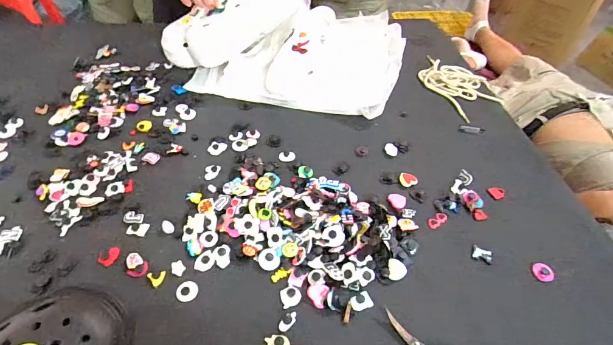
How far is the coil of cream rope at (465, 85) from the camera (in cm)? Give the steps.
Opposite edges: (417, 74), (503, 104)
Physical size ≈ 19.8 cm
Size in the image = √((503 − 417)² + (104 − 74)²) = 91 px
Focal length ≈ 350 px
Depth = focal length × physical size ÷ size in the image = 350 × 19.8 ÷ 91 = 76.2 cm
